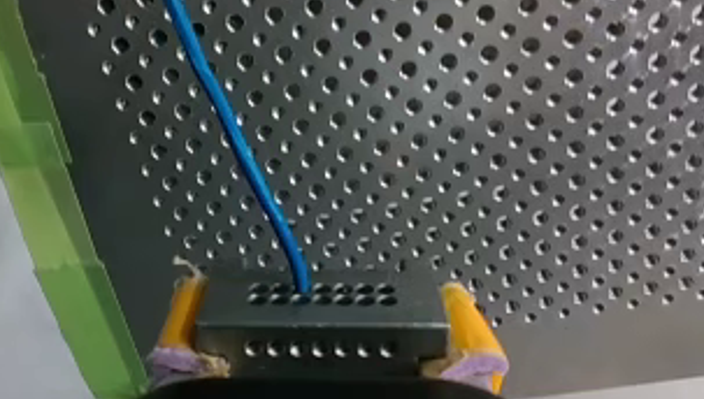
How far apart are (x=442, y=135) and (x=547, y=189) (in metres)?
0.067

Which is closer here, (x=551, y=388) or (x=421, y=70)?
(x=421, y=70)

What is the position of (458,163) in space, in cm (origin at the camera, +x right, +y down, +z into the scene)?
(5.8, -2.0, 38.6)

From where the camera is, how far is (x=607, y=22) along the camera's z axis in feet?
1.131

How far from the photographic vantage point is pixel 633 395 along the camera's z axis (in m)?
0.467

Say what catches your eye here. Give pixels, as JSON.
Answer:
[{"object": "connector", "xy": [326, 335]}]

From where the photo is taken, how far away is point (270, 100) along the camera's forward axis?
1.191 ft

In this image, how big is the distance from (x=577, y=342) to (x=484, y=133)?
159 millimetres

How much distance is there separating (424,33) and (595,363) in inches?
9.60

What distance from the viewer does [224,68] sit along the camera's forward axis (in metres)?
0.354

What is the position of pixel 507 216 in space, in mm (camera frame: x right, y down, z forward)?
(87, 10, 399)

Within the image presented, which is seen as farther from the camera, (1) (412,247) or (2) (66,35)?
(1) (412,247)

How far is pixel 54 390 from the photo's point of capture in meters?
0.471

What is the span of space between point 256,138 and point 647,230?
8.90 inches

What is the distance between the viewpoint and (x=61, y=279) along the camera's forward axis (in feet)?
1.377

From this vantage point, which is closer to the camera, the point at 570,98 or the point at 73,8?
the point at 73,8

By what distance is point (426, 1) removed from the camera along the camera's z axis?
33.9cm

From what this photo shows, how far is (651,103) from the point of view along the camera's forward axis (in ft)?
1.212
